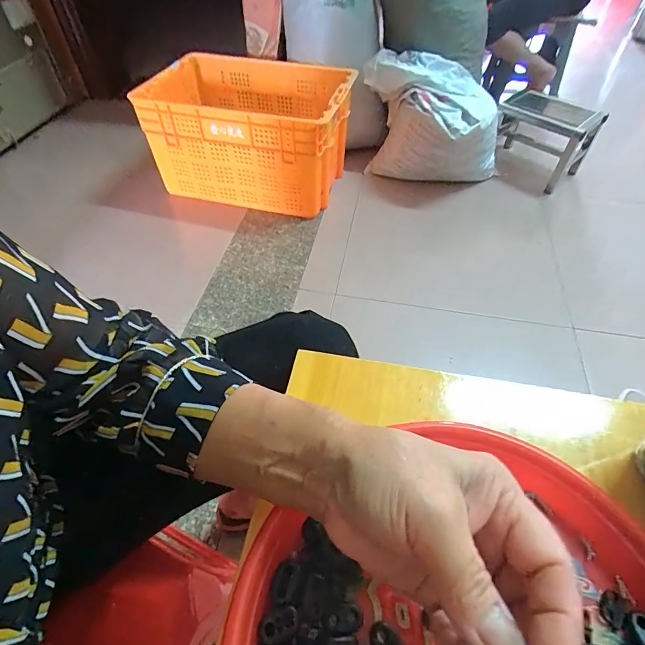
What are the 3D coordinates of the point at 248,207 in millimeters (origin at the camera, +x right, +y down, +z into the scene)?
(-249, -388, 1331)

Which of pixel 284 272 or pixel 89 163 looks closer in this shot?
pixel 284 272

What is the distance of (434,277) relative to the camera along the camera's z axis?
1934mm

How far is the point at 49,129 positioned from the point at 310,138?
1.280 meters

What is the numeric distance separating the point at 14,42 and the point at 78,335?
1996mm

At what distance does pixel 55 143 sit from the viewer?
1623mm

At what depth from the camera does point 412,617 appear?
0.217 m

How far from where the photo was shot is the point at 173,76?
129.2cm

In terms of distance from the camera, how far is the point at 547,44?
83.85 inches

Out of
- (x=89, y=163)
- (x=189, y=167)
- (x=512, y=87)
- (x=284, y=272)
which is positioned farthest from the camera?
(x=512, y=87)

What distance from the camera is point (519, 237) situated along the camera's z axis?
163.5 centimetres

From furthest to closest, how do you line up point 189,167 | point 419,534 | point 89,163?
point 89,163 > point 189,167 > point 419,534

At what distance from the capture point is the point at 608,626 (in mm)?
213

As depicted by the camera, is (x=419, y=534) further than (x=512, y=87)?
No

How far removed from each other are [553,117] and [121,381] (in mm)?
1558

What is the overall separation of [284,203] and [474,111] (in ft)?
2.172

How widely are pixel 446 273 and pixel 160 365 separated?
1808 millimetres

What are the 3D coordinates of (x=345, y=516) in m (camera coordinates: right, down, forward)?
(0.010, 0.086, 0.175)

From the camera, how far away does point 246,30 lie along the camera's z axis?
142.2 cm

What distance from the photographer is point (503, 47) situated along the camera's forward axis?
2002 millimetres

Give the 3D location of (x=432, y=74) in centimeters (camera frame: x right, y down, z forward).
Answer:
(37.2, -83.6, 132.9)

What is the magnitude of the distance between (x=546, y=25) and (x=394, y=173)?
133.9cm

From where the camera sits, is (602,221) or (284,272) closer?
(284,272)
